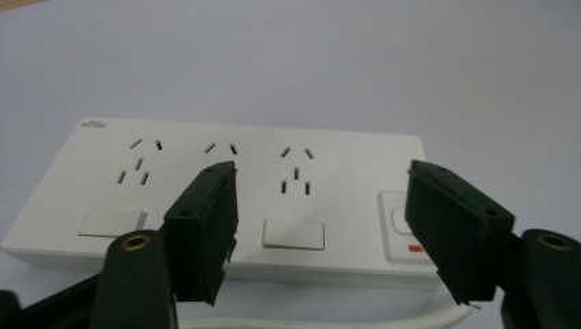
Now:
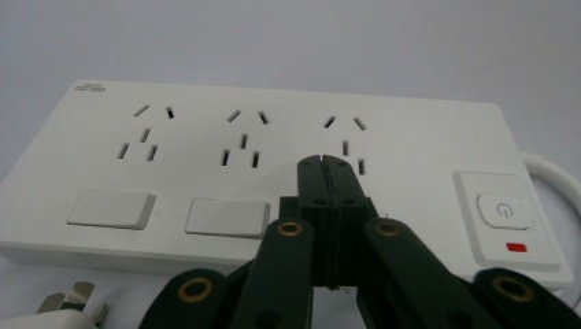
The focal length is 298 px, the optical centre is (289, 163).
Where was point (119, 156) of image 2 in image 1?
[118, 182]
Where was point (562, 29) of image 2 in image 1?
[489, 68]
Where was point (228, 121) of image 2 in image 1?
[205, 152]
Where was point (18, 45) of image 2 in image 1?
[28, 82]
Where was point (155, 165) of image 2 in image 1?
[147, 188]
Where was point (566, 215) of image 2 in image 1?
hidden
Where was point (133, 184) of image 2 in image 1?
[129, 203]
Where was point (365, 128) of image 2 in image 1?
[313, 157]
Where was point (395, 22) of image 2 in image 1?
[352, 61]
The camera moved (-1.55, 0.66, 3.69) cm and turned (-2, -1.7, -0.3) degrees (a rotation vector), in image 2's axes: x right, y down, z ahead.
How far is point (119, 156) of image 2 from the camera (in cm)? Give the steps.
In image 1: (118, 182)
Lens distortion: small
Corrected for the turn = (118, 182) rotated by (2, 1.7, 0.3) degrees = (130, 170)
Disparity in y = 170 - 156 = 14 px
Pixels from centre = 170 - 163 = 7 px
Depth = (focal length * move down - pixels from centre * move ahead) / disparity = (298 * 0.66 - 7 * 3.69) / 14 = (196.68 - 25.83) / 14 = 170.85 / 14 = 12.2 cm
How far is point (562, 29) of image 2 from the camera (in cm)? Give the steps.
In image 1: (489, 68)
Lens distortion: small
Corrected for the turn = (489, 68) rotated by (2, 1.7, 0.3) degrees = (505, 55)
Disparity in x = 505 - 562 = -57 px
Pixels from centre = 505 - 289 = 216 px
Depth = (focal length * move right - pixels from centre * move ahead) / disparity = (298 * (-1.55) - 216 * 3.69) / (-57) = (-461.9 - 797.04) / (-57) = -1258.94 / (-57) = 22.1 cm
